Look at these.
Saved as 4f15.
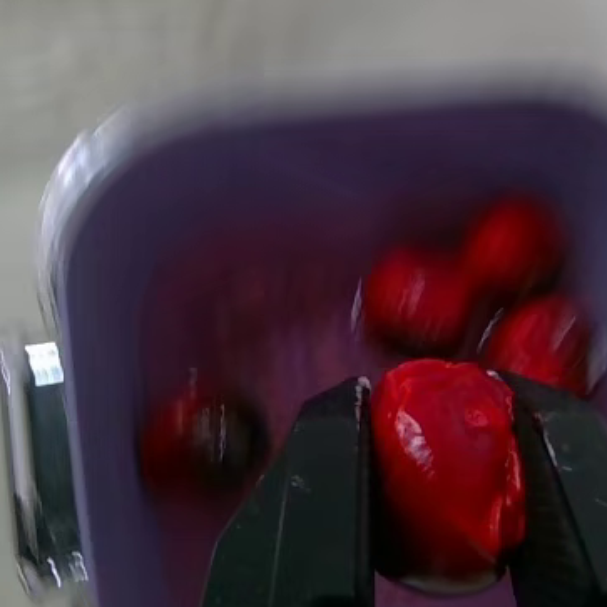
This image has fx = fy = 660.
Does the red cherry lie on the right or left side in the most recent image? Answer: right
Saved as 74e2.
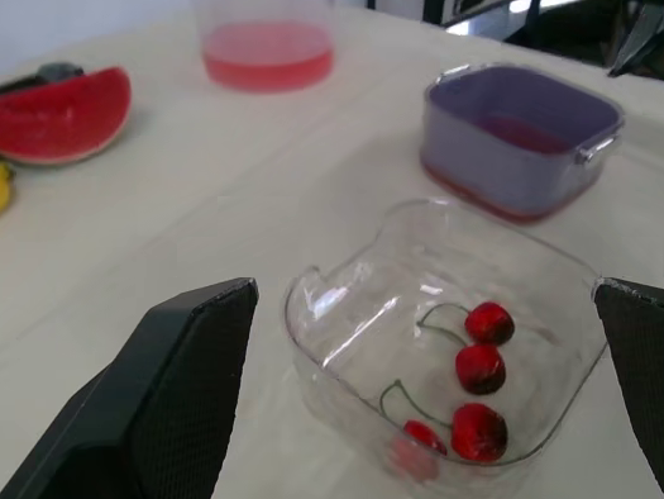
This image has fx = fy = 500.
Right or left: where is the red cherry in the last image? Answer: right
